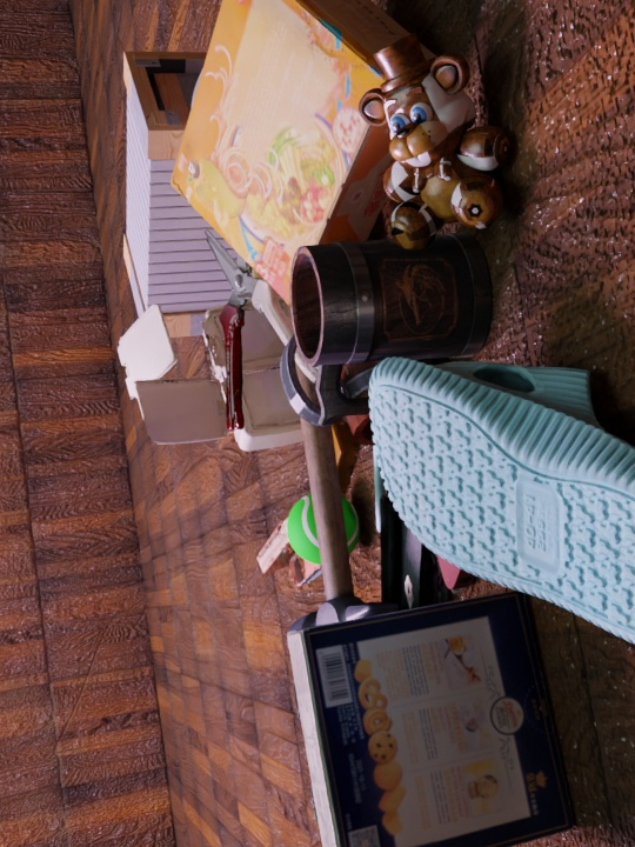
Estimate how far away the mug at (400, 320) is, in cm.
68.4
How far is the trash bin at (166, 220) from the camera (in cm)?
110.3
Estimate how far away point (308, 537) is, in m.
0.922
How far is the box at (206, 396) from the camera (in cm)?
97.7
